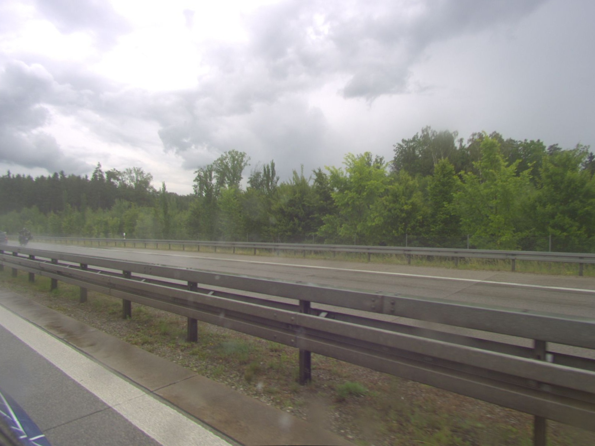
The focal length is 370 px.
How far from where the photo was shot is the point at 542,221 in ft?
49.7

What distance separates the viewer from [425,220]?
62.2 feet

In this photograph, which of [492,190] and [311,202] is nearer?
[492,190]

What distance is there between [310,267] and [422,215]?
22.9 feet

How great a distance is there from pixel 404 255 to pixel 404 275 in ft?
11.3

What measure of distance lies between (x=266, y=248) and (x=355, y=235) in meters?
5.30

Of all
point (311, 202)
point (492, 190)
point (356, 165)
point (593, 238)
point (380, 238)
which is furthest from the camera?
point (311, 202)

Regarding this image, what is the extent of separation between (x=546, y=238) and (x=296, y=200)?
14.6m

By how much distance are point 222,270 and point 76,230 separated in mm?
47335

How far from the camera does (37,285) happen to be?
33.2 ft

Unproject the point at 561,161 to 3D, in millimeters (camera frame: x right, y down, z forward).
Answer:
(10835, -2455, 15130)

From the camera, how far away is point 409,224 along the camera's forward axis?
19.5 metres

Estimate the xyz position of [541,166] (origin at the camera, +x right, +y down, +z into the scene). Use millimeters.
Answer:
(10343, -2339, 15614)

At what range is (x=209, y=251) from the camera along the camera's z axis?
2936 centimetres

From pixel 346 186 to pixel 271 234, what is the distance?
7483 millimetres

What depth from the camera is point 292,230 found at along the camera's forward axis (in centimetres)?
2397

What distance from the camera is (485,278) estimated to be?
11.9m

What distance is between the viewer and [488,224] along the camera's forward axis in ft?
56.7

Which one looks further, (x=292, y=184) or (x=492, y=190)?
(x=292, y=184)

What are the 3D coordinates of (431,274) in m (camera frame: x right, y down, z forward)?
(4.76, 1.75, 13.10)

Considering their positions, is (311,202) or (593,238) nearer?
(593,238)

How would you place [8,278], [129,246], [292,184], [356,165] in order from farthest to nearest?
1. [129,246]
2. [292,184]
3. [356,165]
4. [8,278]

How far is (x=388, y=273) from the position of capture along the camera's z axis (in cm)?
1365
